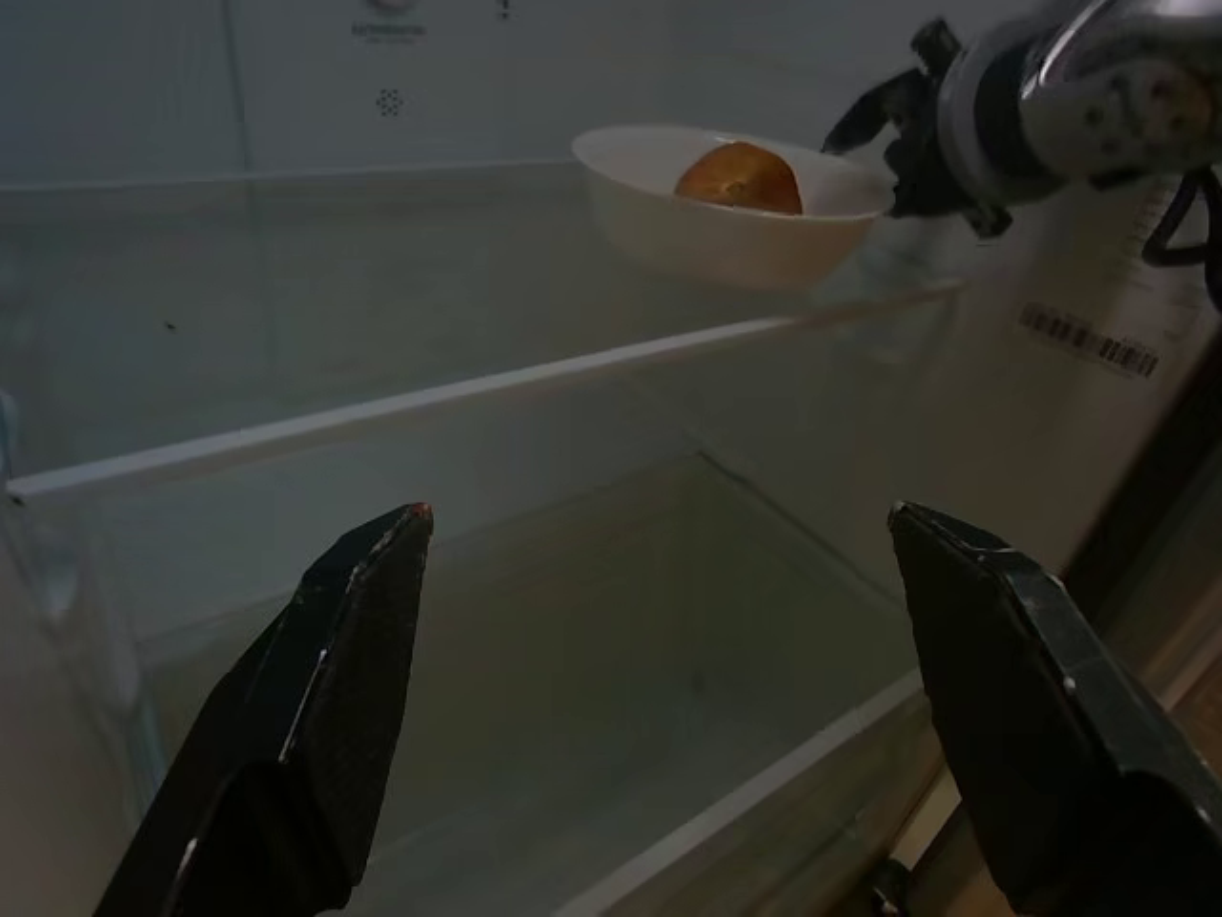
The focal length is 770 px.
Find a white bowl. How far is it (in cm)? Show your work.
Position in the image: (739, 247)
Opposite edges: (589, 183), (865, 233)
Size in pixels = sqrt((865 - 589)**2 + (233 - 183)**2) = 280 px
Physical size ~ 13.1 cm
Distance from the camera = focal length * physical size / size in pixels = 770 * 13.1 / 280 = 36.0 cm
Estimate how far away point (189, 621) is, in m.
0.429
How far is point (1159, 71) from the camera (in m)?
0.236
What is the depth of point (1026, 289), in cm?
41.0
